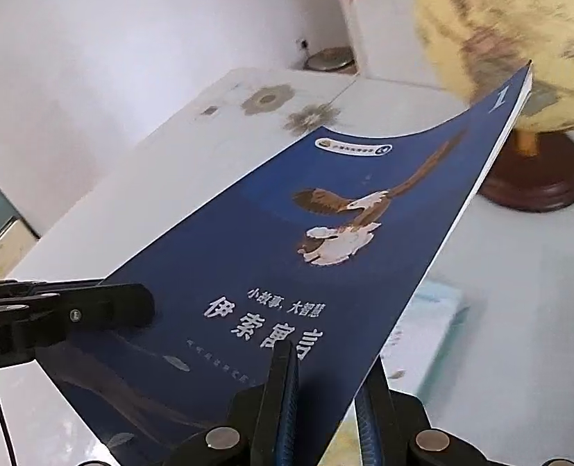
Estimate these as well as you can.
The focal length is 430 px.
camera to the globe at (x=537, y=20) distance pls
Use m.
0.208m

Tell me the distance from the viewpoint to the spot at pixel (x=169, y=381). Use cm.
15.8cm

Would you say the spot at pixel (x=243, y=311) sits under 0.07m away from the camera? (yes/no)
No

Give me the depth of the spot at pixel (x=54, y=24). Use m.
1.150m

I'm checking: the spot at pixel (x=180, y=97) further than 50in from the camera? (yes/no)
Yes

